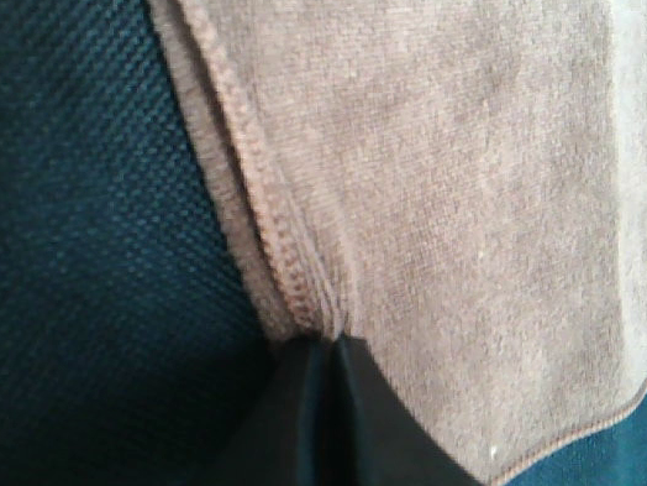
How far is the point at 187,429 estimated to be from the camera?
10.2 centimetres

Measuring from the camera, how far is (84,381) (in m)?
0.091

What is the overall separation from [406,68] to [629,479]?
0.546ft

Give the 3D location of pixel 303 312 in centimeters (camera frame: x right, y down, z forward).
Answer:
(-0.4, 1.3, 11.2)

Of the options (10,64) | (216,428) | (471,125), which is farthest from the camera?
(471,125)

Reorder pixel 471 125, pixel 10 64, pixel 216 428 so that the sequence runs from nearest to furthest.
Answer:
1. pixel 10 64
2. pixel 216 428
3. pixel 471 125

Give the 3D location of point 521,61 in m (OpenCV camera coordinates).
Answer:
(0.050, -0.046, 0.153)

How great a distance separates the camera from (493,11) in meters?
0.144

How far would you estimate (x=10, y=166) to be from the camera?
8.2 centimetres

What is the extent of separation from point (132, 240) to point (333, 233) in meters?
0.040

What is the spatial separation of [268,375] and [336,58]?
61 mm

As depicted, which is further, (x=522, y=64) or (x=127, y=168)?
(x=522, y=64)

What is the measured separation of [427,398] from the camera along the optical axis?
142mm

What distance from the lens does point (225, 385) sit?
0.106 meters

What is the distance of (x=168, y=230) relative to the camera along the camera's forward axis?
9.7 centimetres

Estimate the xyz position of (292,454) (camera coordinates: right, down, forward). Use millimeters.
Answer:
(-4, 27, 78)

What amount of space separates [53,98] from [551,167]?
0.127 meters

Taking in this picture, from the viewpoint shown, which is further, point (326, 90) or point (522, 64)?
point (522, 64)

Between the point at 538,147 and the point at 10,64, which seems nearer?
the point at 10,64

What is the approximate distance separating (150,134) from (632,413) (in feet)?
0.609

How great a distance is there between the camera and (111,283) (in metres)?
0.092

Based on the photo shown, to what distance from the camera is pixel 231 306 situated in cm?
10.5
